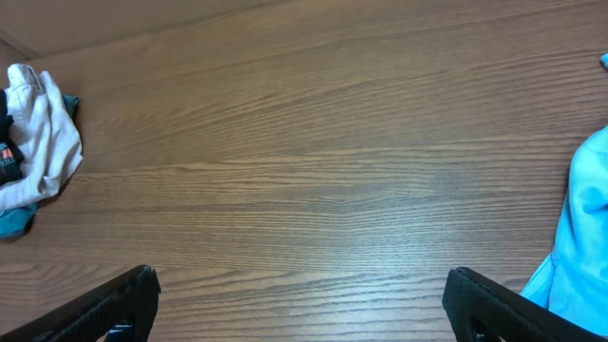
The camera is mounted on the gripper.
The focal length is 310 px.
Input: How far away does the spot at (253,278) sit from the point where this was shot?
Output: around 38.0 centimetres
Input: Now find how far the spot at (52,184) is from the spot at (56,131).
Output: around 11.0 centimetres
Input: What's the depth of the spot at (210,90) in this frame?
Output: around 56.5 centimetres
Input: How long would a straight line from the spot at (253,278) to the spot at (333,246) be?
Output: around 10.8 centimetres
